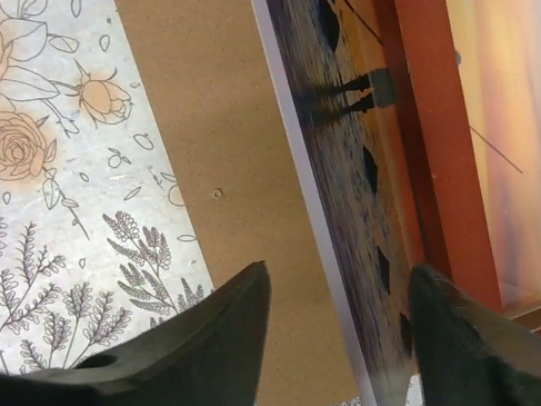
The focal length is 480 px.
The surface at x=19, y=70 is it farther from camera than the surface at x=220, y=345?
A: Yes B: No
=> A
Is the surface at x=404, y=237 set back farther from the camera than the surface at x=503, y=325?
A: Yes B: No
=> A
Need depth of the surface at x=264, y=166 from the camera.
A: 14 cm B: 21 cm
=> B
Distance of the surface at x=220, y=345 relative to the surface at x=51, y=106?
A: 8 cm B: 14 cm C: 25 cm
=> B
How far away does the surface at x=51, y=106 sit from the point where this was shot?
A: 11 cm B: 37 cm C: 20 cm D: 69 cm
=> C
